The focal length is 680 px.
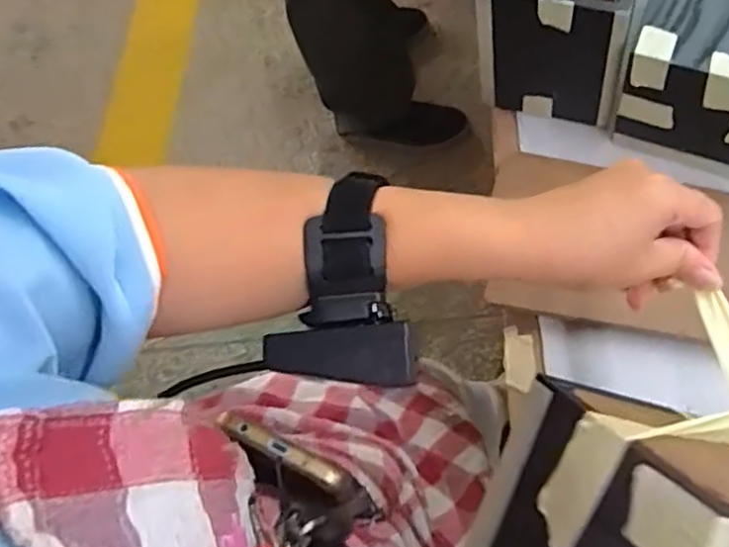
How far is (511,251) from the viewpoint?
316 millimetres

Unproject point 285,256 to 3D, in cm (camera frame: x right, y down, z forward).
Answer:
(-3.2, -1.0, 33.0)

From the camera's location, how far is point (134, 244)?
12.00 inches

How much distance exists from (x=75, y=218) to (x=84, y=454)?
3.91 inches

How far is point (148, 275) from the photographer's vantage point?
30.6 centimetres

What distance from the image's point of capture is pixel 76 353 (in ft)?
0.954

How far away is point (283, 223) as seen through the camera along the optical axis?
329 mm

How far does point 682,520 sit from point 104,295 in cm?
22.7

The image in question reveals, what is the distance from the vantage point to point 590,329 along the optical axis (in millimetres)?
471

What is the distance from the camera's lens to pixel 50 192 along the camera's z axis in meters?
0.292

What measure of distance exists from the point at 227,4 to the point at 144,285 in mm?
1546

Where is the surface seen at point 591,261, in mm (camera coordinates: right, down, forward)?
(108, -6, 308)

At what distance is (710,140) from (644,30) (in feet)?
0.343

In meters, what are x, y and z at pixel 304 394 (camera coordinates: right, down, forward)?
(-0.039, 0.092, 0.596)

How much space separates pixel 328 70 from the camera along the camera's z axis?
129.9cm

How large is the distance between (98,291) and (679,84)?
1.234 ft

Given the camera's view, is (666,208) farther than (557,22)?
No

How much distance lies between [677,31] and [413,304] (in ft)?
2.843

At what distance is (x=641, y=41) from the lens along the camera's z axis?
1.423ft
